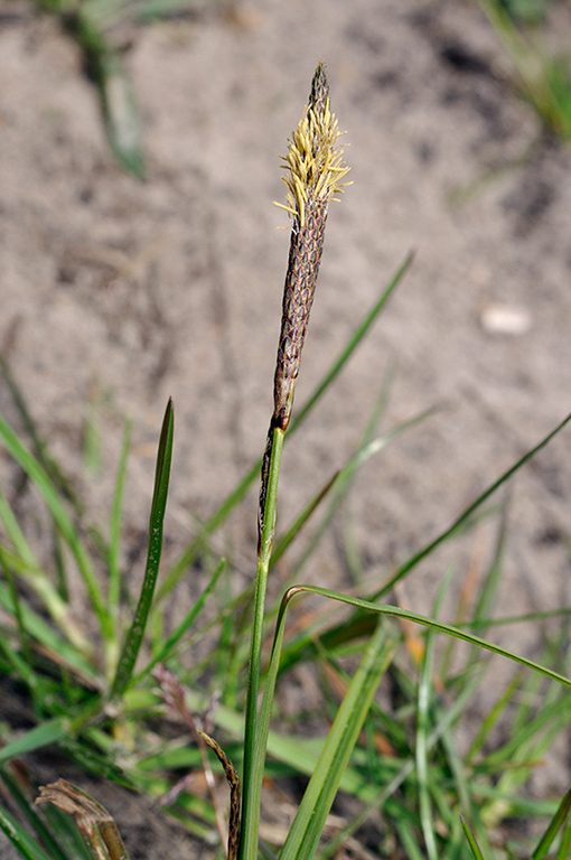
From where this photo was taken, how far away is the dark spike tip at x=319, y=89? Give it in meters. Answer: Approx. 0.058 m
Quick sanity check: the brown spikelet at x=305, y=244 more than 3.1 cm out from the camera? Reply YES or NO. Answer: YES
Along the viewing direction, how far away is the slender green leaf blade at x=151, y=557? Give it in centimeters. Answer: Approx. 7.4 cm
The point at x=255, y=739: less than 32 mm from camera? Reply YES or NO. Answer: NO
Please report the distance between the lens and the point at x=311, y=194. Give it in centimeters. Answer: Approx. 5.8 cm
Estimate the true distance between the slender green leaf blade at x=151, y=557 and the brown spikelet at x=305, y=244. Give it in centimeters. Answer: Approx. 3.0 cm
